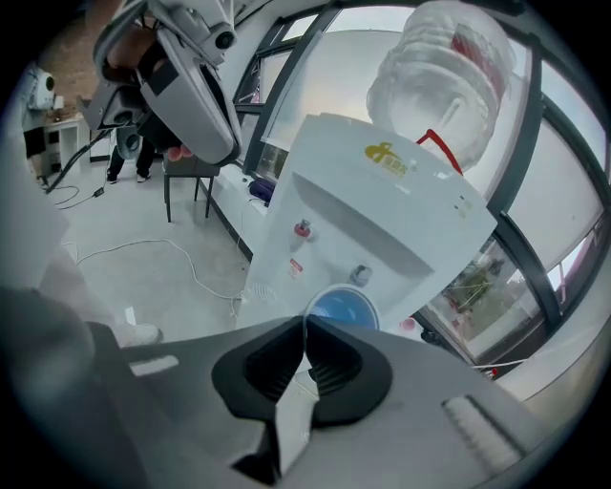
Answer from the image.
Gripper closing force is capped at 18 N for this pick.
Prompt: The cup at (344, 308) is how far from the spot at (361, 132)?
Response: About 19.9 centimetres.

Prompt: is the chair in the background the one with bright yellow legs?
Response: No, its legs are dark

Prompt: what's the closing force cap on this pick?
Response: The closing force is capped at 18 N.

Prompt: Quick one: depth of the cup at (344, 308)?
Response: The depth is 12.2 centimetres.

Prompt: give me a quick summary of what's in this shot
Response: A wrist or hand-held gripper camera looks across a bright room with big windows, showing a white water dispenser, a blue-lined cup and another gripper device at upper left.

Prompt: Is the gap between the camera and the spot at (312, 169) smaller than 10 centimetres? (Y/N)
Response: N.

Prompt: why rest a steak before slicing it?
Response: So it keeps more of its juices

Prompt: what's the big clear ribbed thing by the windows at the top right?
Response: A large plastic water bottle

